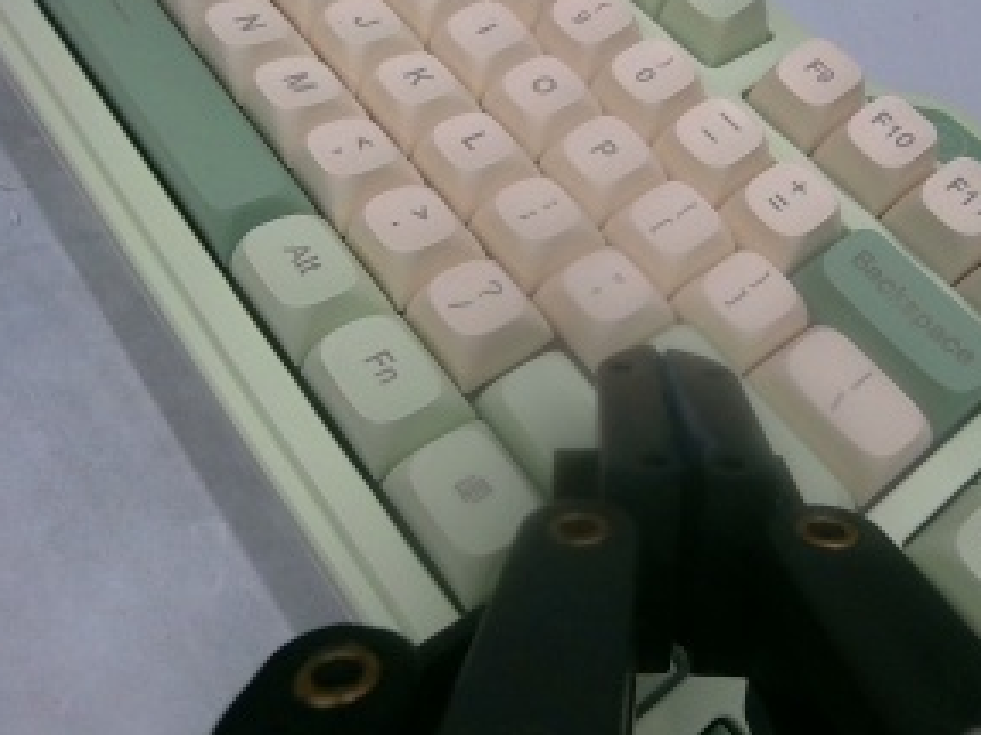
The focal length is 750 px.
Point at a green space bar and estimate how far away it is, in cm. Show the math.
Position in the image: (213, 162)
Endpoints: (127, 128), (205, 72)
Span in the image = sqrt((205 - 127)^2 + (128 - 72)^2) = 96 px
Physical span: about 1.7 cm
Distance = focal length * physical span / span in the image = 750 * 1.7 / 96 = 13.3 cm
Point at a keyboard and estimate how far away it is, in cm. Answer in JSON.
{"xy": [449, 186], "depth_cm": 13.0}
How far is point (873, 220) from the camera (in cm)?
13.8
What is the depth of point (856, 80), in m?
0.144
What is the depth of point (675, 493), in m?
0.077
